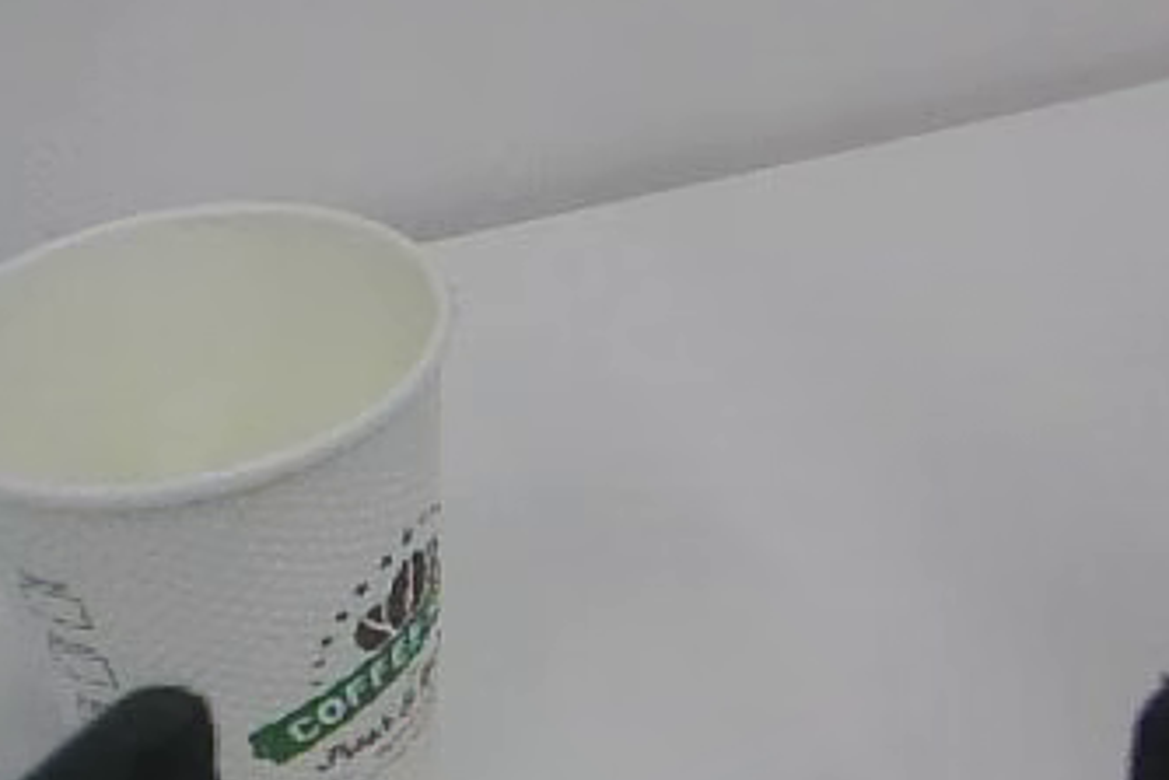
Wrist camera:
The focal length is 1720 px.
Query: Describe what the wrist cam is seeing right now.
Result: A white textured paper cup with a green coffee banner and a coffee bean design is at the left, partly cut off by the frame. The rest of the view is a plain white surface with a light grey area behind it. Dark gripper tips show at the lower left and the lower right edge.
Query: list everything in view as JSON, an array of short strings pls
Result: ["white paper coffee cup", "white surface", "dark gripper fingertips"]
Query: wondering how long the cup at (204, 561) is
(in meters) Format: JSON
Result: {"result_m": 0.119}
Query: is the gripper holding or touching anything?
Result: It doesn't look like it's gripping anything, since the fingertips are wide apart, though the left one overlaps the cup in view so I can't rule out contact there.
